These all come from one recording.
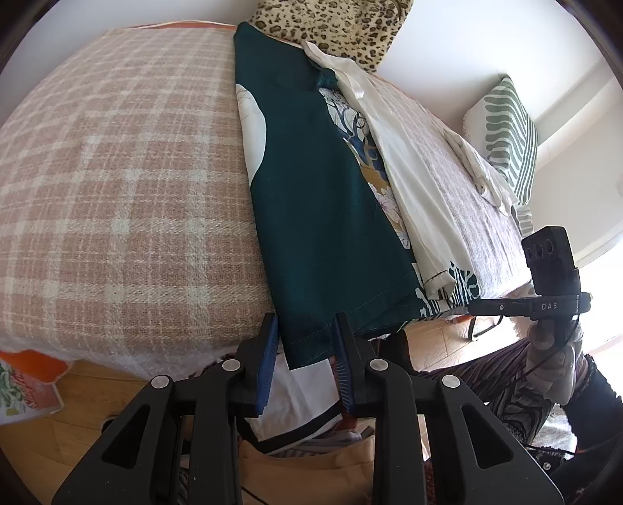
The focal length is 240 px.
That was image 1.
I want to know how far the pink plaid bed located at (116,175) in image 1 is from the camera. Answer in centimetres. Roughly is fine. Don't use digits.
Twelve centimetres

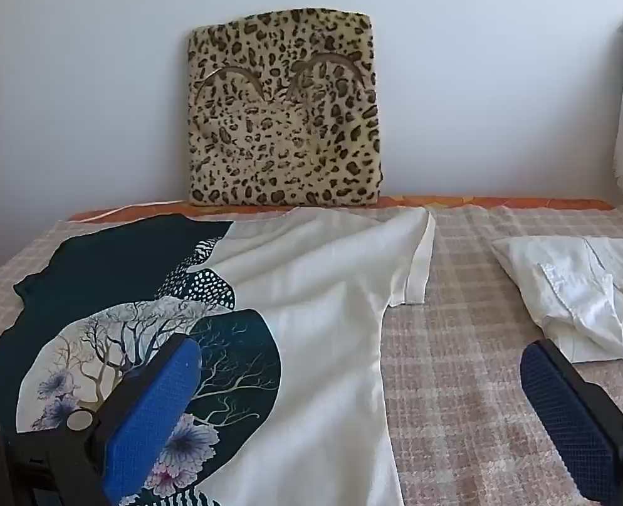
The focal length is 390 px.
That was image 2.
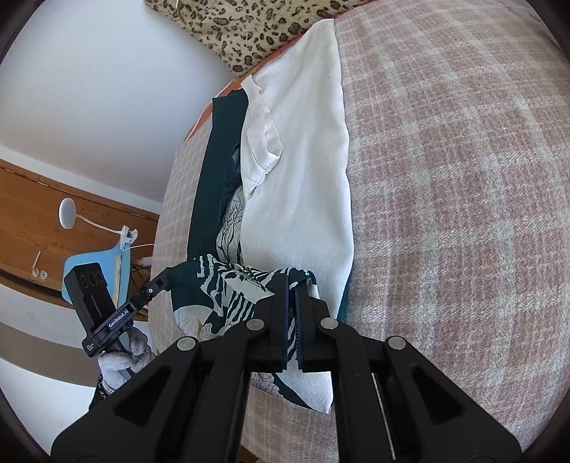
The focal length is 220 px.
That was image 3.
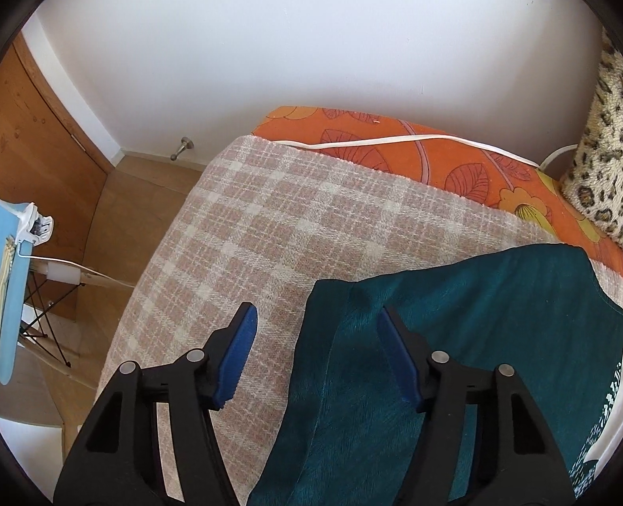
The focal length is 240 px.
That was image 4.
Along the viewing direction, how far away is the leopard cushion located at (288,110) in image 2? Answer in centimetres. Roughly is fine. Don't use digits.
Sixty-six centimetres

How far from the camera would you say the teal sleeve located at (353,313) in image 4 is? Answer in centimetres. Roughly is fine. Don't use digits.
Fifteen centimetres

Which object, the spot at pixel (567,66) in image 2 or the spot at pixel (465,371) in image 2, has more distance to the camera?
The spot at pixel (567,66) in image 2

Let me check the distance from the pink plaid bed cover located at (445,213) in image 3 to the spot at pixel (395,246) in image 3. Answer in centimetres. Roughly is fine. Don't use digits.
Four centimetres

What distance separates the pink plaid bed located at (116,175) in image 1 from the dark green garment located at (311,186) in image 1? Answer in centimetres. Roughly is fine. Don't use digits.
Fourteen centimetres

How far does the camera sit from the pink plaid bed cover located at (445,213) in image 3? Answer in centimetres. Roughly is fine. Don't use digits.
Ten centimetres

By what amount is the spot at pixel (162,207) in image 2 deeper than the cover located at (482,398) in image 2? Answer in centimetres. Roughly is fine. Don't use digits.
Forty-seven centimetres

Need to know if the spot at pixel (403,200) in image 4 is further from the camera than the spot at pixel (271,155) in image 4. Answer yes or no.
No

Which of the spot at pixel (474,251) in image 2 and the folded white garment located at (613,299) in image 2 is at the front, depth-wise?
The folded white garment located at (613,299) in image 2

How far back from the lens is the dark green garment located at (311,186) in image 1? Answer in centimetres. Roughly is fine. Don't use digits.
Eighteen centimetres

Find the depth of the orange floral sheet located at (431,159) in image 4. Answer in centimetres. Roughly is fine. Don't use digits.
Twenty centimetres

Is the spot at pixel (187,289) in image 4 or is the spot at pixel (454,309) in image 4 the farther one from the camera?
The spot at pixel (187,289) in image 4

